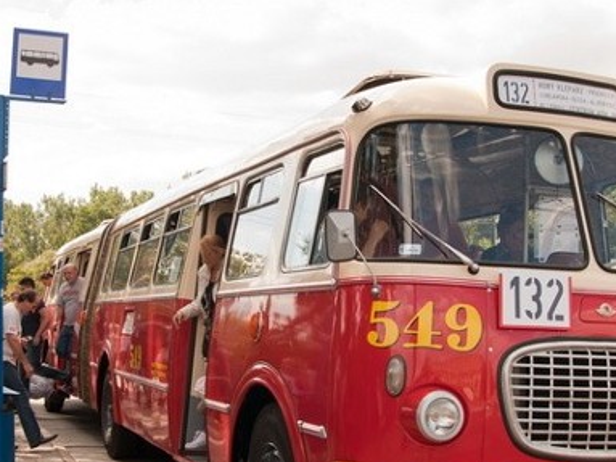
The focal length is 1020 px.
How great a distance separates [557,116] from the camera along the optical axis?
18.9 ft

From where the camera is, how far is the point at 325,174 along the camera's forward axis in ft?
19.3

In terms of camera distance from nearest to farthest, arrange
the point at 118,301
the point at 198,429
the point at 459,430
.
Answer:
the point at 459,430 → the point at 198,429 → the point at 118,301

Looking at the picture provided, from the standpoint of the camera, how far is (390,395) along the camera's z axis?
495 centimetres

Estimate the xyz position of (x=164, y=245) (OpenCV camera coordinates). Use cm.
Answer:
(-137, 14, 974)

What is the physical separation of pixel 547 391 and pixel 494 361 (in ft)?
1.02

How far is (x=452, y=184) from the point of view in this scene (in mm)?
5434

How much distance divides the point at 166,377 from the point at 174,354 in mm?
288

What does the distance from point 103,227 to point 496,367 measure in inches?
387

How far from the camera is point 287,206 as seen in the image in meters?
6.42

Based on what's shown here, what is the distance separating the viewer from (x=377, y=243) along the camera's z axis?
5293 mm

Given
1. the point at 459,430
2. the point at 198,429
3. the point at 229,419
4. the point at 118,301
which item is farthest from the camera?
the point at 118,301

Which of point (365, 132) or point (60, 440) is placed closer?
point (365, 132)

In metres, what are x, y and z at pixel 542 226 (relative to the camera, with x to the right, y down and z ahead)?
(1.25, -0.02, 5.50)

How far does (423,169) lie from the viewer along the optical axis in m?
5.43

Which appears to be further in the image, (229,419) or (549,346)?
(229,419)

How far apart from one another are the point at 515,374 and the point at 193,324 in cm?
383

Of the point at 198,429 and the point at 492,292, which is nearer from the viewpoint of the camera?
the point at 492,292

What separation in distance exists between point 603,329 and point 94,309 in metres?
8.64

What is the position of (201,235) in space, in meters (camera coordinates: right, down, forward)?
(-0.89, 0.04, 8.55)

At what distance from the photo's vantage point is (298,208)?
627 centimetres

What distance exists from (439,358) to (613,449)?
1.00 meters

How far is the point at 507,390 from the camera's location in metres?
4.97
